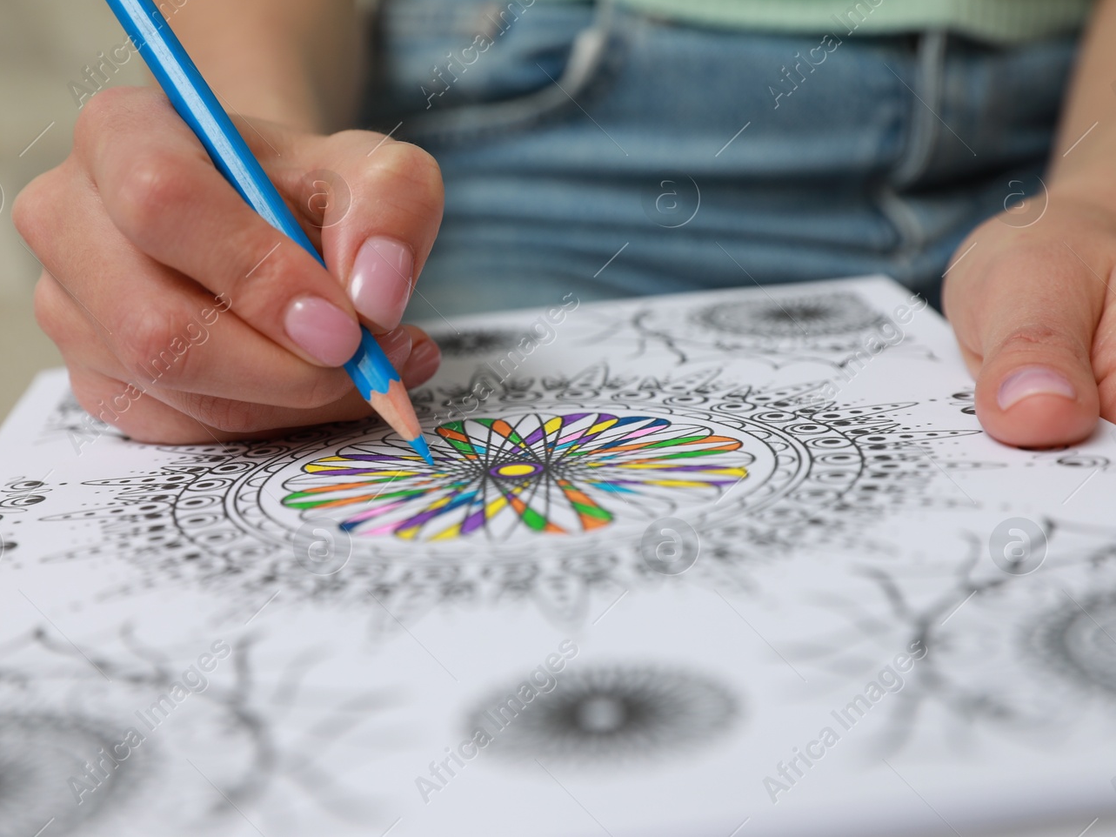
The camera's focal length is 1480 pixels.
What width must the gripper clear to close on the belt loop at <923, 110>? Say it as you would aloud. one centimetre
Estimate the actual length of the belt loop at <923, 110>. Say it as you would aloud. seven centimetres
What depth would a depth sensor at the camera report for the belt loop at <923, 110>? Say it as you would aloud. fifty-nine centimetres
